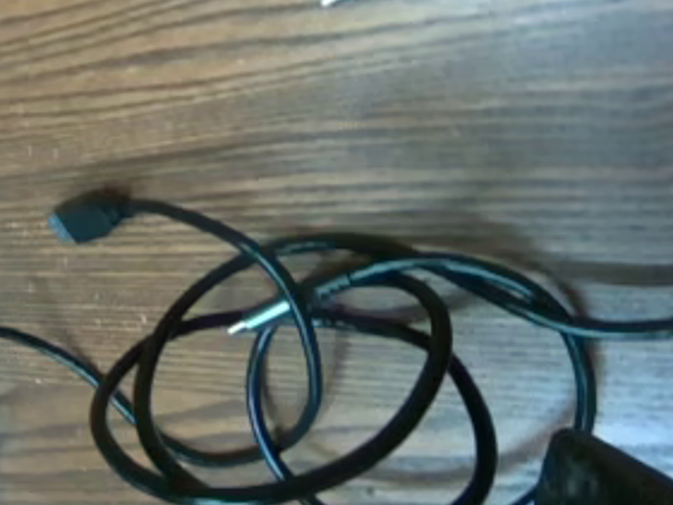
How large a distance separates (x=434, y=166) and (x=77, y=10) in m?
0.131

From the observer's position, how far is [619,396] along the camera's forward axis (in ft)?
0.766

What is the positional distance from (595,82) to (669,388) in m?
0.083

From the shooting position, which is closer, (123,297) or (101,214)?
(101,214)

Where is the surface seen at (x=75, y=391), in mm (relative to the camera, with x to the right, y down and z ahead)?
(-106, 57, 309)

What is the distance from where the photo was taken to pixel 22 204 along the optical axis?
0.288 meters

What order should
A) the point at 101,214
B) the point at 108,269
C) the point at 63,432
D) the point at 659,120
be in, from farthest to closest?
the point at 63,432, the point at 108,269, the point at 101,214, the point at 659,120

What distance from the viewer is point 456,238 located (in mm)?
234

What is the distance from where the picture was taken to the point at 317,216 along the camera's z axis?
24.6 cm

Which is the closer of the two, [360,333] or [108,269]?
[360,333]

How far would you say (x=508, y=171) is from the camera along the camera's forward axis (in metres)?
0.223

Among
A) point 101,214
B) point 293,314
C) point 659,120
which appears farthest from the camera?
point 101,214

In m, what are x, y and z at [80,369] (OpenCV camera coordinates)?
(-0.101, 0.047, 0.300)

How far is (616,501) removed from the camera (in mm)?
89

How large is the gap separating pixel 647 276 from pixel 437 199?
0.056 meters

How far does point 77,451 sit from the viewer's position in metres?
0.320

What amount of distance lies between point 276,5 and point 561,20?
3.07 inches

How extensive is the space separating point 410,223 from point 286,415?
0.084 m

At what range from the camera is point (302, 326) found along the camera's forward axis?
0.780 feet

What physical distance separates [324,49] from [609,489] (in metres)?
0.164

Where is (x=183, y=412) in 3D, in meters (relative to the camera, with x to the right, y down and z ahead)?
(-0.058, 0.060, 0.292)

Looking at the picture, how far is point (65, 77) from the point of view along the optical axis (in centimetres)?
26.3

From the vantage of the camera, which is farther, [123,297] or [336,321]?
[123,297]
